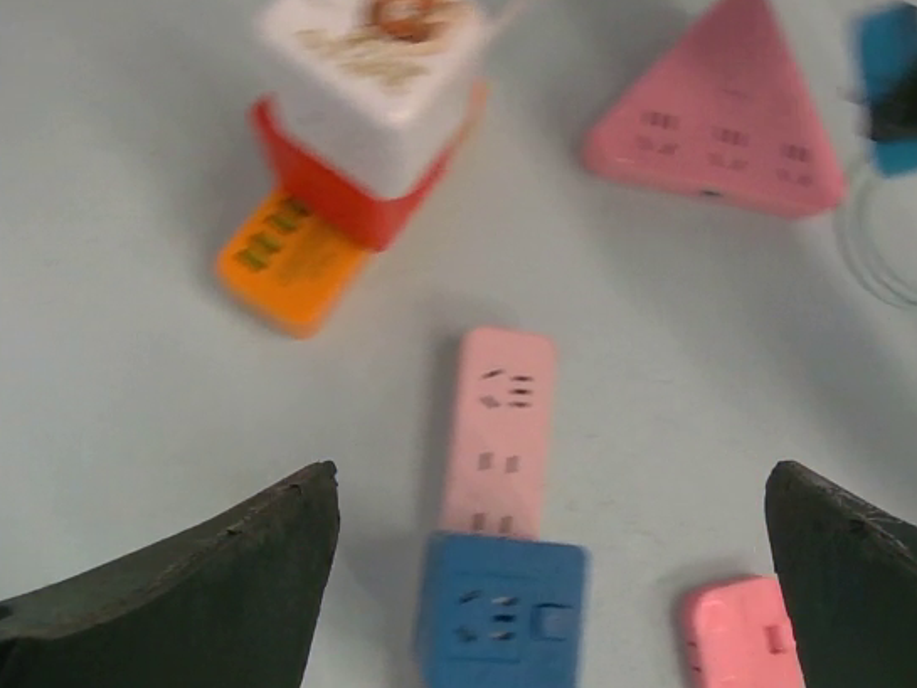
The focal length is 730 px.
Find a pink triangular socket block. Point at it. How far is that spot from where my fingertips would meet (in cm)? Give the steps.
Where the fingertips would meet: at (551, 479), depth ≈ 14.9 cm
Pink triangular socket block: at (714, 132), depth ≈ 39.3 cm
Forward = object depth - fingertip depth = 39.3 - 14.9 = 24.4 cm
Right of the fingertips ≈ 8.6 cm
Down from the fingertips ≈ -15.7 cm
Total distance = √(forward² + right² + down²) = √(24.4² + 8.6² + (-15.7)²) = 30.3 cm
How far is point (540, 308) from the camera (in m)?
0.387
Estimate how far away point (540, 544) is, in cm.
28.0
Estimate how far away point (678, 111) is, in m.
0.388
